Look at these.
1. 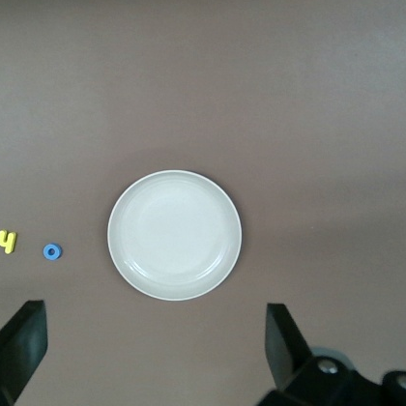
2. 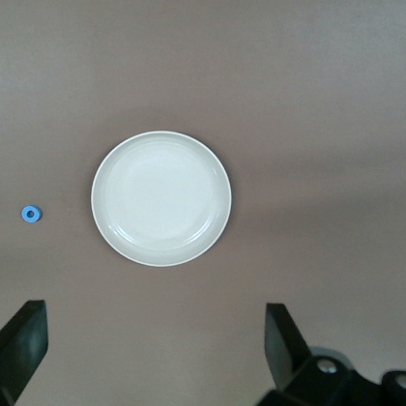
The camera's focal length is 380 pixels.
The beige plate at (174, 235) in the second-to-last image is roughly 199 mm across.
